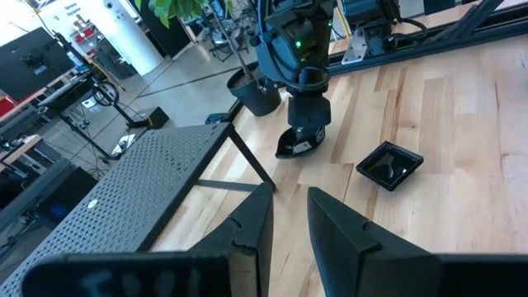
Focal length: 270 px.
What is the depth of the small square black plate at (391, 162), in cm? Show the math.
Real span ≈ 6.1 cm
Opposite edges: (372, 180), (405, 149)
Span in pixels = √((405 − 372)² + (180 − 149)²) = 45 px
Depth = focal length × real span ÷ span in pixels = 270 × 6.1 ÷ 45 = 36.6 cm
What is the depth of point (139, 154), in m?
0.44
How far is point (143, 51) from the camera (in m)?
5.08
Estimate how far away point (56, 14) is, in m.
4.24
